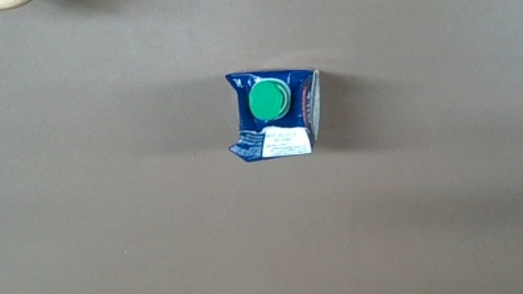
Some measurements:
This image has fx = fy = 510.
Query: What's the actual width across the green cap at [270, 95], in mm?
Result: 32 mm
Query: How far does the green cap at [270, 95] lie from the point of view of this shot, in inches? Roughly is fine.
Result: 16 in
